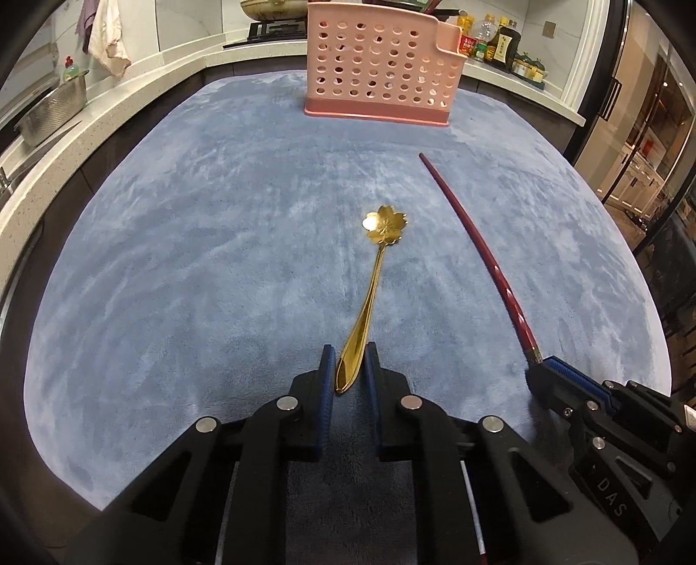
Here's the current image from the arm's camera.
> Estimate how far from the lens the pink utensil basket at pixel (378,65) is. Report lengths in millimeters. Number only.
219
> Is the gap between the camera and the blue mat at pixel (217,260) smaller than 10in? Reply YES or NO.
YES
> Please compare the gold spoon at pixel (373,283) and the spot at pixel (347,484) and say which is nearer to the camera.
spot at pixel (347,484)
